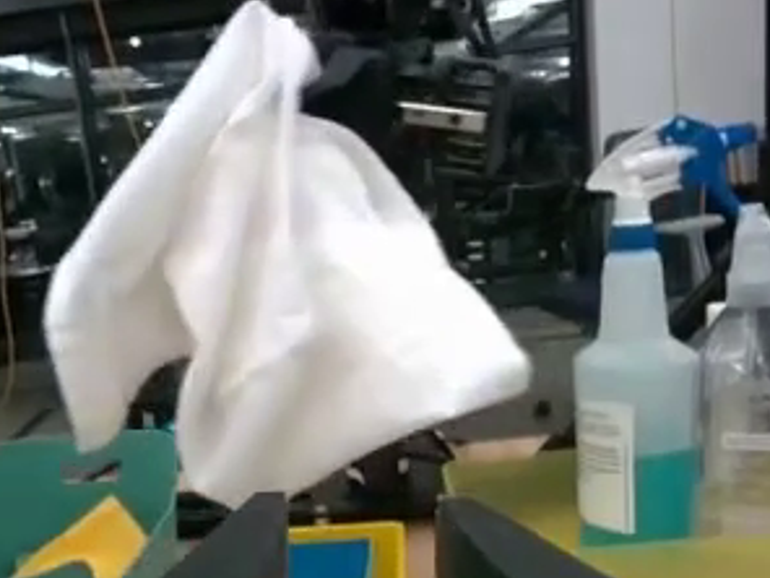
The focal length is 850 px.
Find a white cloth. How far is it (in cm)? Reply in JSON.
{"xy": [256, 264], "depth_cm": 32.4}
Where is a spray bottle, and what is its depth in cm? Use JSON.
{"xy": [638, 365], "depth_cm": 58.6}
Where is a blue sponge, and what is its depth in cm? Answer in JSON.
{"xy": [331, 561], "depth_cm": 59.1}
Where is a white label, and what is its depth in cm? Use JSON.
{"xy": [604, 417], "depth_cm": 60.6}
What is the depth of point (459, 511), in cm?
9.8
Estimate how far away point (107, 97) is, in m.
4.670
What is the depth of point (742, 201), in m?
0.614
